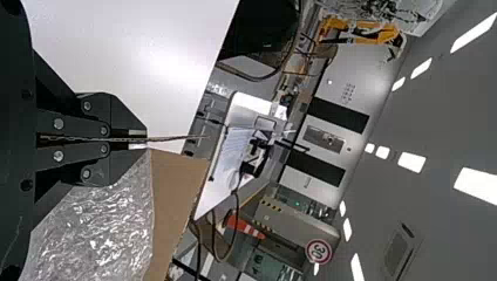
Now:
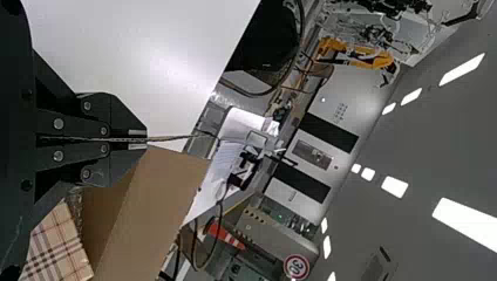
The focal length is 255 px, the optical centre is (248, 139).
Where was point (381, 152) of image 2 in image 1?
[394, 129]
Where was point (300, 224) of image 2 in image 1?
[318, 209]
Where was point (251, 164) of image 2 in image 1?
[262, 150]
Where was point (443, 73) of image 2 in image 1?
[454, 39]
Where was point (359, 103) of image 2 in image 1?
[366, 82]
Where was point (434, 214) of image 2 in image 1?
[455, 186]
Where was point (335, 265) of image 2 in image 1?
[358, 246]
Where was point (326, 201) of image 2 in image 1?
[342, 185]
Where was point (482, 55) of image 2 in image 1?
[495, 14]
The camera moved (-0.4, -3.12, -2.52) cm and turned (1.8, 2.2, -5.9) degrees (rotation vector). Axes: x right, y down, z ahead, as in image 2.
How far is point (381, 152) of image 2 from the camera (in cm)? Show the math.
Same point in image 1: (394, 129)
Lens distortion: small
With the camera's turn undone = (394, 129) rotated by (-1.8, -2.2, 5.9) degrees = (381, 151)
Disparity in y = 151 - 152 = -1 px, too small to triangulate
Estimated depth ≈ 677.1 cm
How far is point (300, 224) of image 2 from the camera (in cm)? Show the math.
Same point in image 1: (318, 209)
Lens distortion: small
With the camera's turn undone = (318, 209) rotated by (-1.8, -2.2, 5.9) degrees = (300, 223)
Disparity in y = 223 - 224 = -1 px, too small to triangulate
Estimated depth ≈ 956.3 cm
